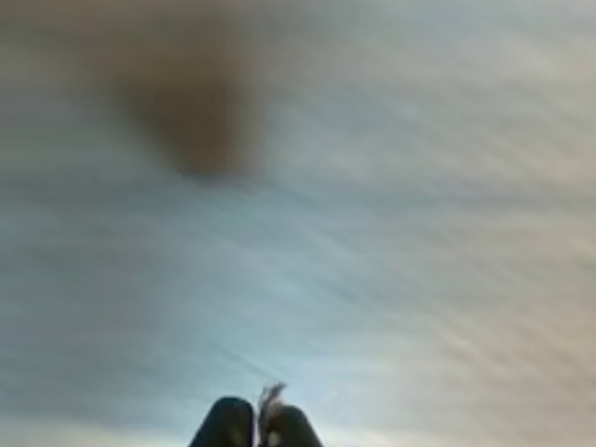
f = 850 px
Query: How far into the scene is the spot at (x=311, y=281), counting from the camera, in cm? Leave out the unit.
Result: 12.5
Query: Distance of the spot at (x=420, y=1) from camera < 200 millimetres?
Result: Yes.
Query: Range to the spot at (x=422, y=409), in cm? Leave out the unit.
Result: 14.2
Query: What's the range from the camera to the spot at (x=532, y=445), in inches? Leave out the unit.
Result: 5.9
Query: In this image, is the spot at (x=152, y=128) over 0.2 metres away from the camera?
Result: No.
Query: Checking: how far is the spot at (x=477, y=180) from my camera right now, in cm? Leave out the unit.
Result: 11.8
